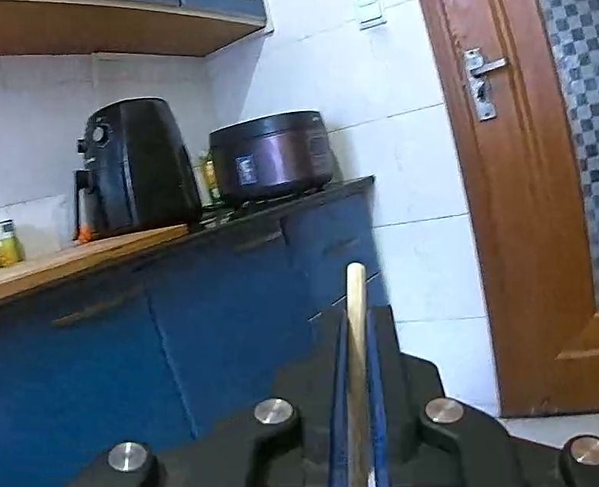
> Find which of the point at [590, 342] and the point at [30, 316] lies farther from the camera.
(A) the point at [590, 342]
(B) the point at [30, 316]
(A) the point at [590, 342]
> Find which of the point at [109, 123] and the point at [360, 93] lies farther from the camera.
(A) the point at [360, 93]
(B) the point at [109, 123]
(A) the point at [360, 93]
> Find which of the point at [62, 203] and the point at [510, 461] lies farther from the camera.
(A) the point at [510, 461]
(B) the point at [62, 203]
(B) the point at [62, 203]
> Where along the depth axis is the point at [527, 360], counting from the camera?
(A) 815 millimetres
(B) 1175 millimetres
(B) 1175 millimetres
> how far is the point at [590, 342] from the point at [62, 203] in real life
(A) 1418 millimetres
(B) 768 millimetres
(A) 1418 millimetres
